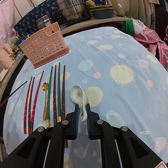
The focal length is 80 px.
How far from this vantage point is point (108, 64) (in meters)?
0.211

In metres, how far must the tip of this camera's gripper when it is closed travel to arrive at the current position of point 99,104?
0.042

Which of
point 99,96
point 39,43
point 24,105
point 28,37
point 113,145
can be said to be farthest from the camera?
point 28,37

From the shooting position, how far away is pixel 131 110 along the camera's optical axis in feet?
0.424

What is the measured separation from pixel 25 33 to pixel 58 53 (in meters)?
1.234

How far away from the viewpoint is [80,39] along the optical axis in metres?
0.370

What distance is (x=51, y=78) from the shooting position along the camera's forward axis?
0.247m

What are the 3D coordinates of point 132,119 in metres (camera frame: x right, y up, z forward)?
(0.092, -0.065, 0.118)

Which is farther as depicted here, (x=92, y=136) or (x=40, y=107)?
(x=40, y=107)

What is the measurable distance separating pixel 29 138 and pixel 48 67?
0.289 meters

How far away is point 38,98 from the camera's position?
213mm

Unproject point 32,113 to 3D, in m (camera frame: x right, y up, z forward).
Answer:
(-0.151, -0.084, 0.186)

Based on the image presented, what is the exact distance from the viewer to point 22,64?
1.942ft

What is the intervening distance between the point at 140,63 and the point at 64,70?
0.233m

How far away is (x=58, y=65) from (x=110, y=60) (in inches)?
6.99

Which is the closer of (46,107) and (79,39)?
(46,107)

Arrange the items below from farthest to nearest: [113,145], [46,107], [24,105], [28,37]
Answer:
[28,37]
[24,105]
[46,107]
[113,145]

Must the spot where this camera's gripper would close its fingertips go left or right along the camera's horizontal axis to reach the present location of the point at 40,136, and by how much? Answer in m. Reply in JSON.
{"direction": "left", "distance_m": 0.035}

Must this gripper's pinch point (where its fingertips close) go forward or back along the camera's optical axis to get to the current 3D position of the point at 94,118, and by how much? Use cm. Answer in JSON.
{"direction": "back", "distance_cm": 4.5}

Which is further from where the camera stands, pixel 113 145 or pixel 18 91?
pixel 18 91

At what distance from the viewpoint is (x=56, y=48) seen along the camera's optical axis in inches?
11.43

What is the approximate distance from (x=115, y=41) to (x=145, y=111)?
0.910ft

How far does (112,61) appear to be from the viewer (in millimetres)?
212

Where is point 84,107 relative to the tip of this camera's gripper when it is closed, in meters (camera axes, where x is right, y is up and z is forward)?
(0.002, 0.006, -0.009)

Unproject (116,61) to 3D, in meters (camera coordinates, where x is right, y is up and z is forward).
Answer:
(0.092, 0.066, 0.211)

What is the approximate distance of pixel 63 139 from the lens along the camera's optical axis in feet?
0.171

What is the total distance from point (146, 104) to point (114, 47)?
0.220m
